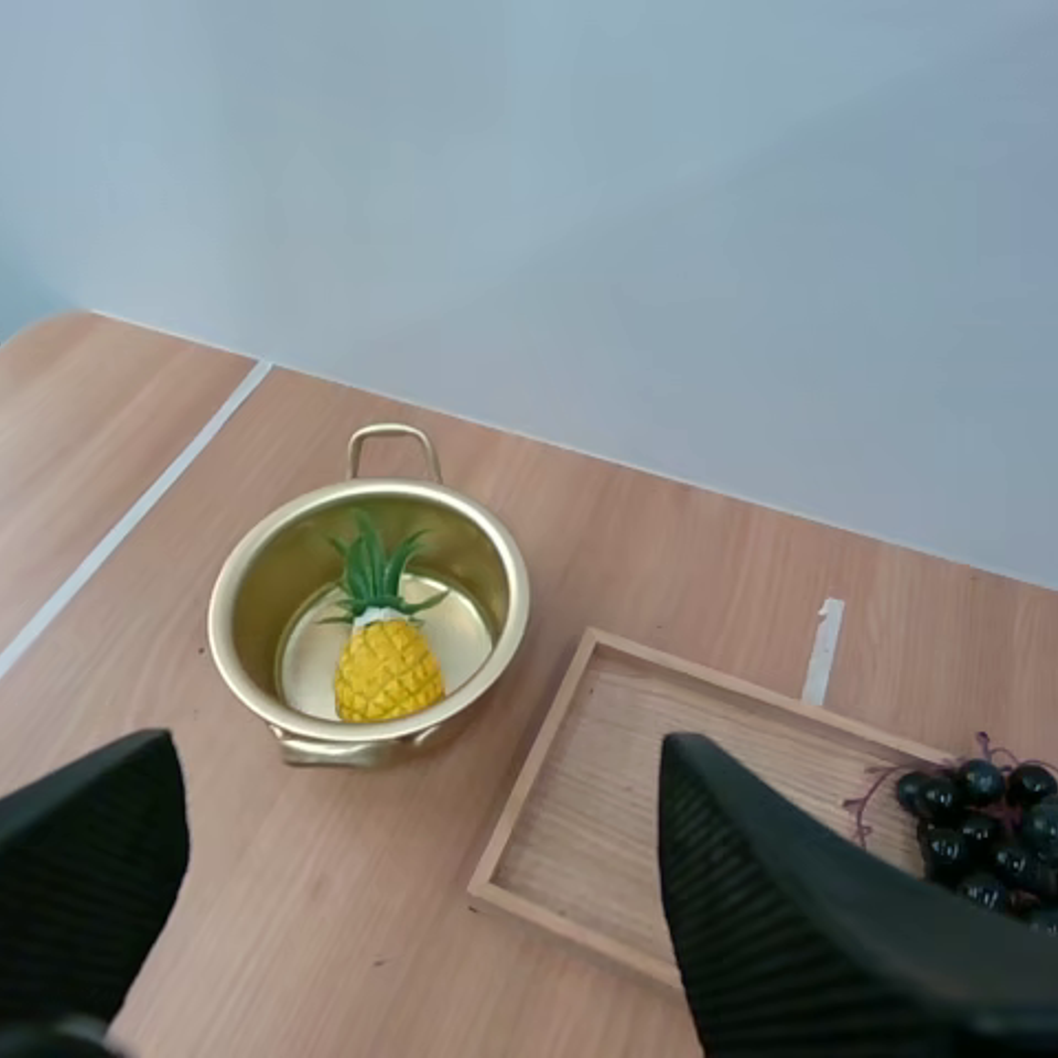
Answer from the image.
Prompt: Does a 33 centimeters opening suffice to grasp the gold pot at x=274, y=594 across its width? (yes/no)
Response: yes

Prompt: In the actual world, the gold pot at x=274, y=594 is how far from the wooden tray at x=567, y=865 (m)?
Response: 0.22 meters

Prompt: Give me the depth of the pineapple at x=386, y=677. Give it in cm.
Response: 43 centimeters

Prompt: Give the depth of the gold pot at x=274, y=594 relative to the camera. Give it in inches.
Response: 19 inches

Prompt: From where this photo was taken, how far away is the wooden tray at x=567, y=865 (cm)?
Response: 42 centimeters

